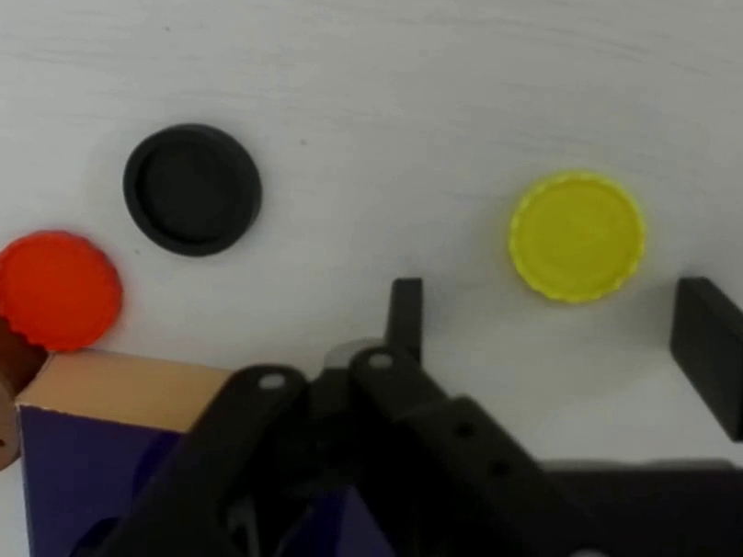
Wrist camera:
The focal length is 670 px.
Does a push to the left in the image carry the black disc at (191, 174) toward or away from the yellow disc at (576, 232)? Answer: Away from
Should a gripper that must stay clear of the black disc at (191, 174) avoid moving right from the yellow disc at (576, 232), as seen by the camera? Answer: No
